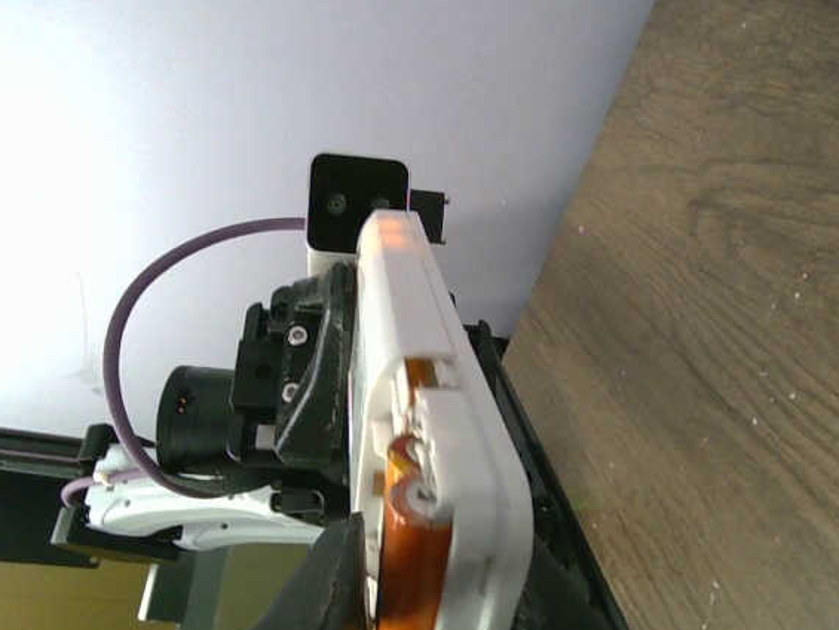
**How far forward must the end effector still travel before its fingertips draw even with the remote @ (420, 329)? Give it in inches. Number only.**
0.8

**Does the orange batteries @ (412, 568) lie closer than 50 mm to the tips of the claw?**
Yes.

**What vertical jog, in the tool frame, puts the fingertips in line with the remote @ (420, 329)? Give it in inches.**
1.2 up

